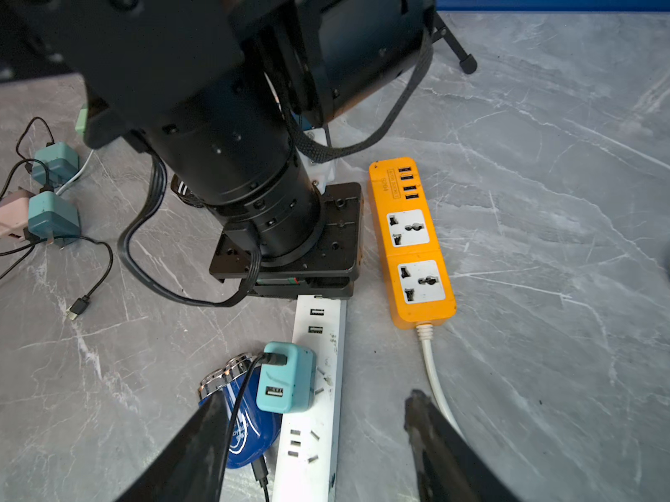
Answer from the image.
What is the Euclidean distance between the surface at <289, 386> and the surface at <297, 106>?

Best guess: 0.159 m.

What's the distance from my viewpoint to the surface at <101, 426>?

0.242 m.

distance camera the surface at <297, 106>

It's about 0.125 m away.

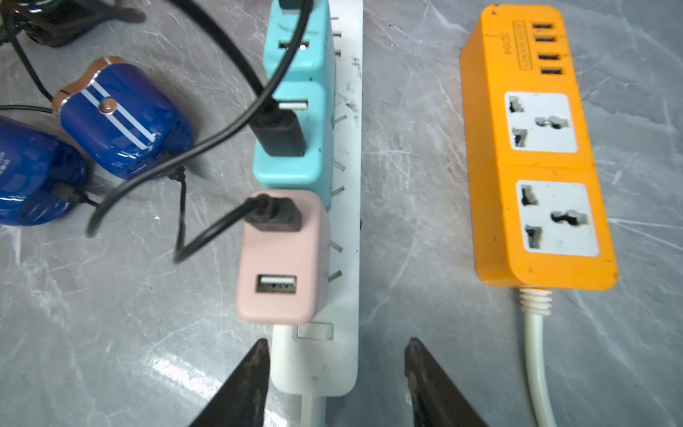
What is the Euclidean distance between the surface at <541, 296> and the surface at <528, 21>?

Best guess: 0.150 m.

What's the distance from my viewpoint to the surface at <461, 220>?

0.154 m.

distance camera the surface at <442, 216>

It's about 0.155 m away.

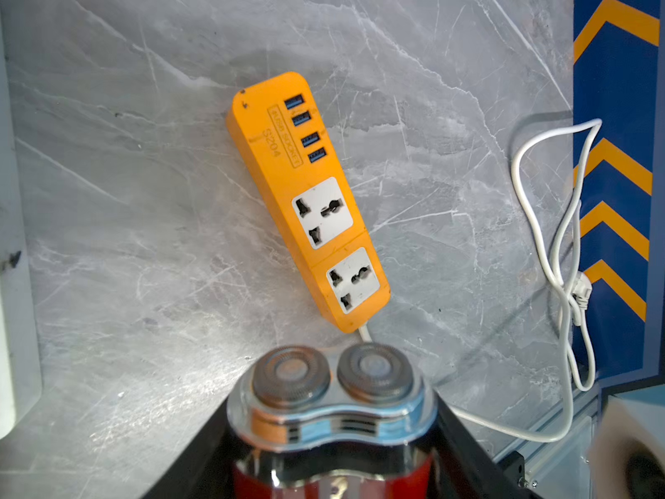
What is the Euclidean distance between the surface at <153, 322> and the surface at <264, 217>?

Best guess: 0.091 m.

What's the distance from my viewpoint to the surface at <153, 322>?

0.173 m.

distance camera the surface at <481, 204>

It's about 0.290 m away.

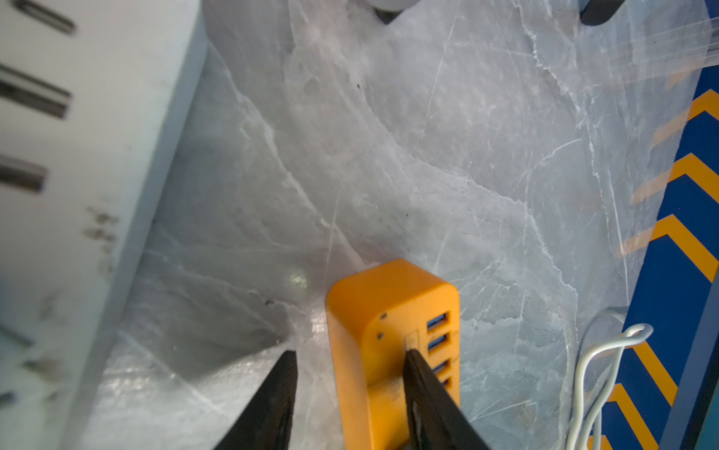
What is the Euclidean distance between the surface at <282, 381> and the surface at <169, 314>?

Best guess: 0.044 m.

What's the distance from my viewpoint to the surface at <623, 40>?

0.200 m.

distance camera the surface at <169, 314>

It's about 0.084 m away.

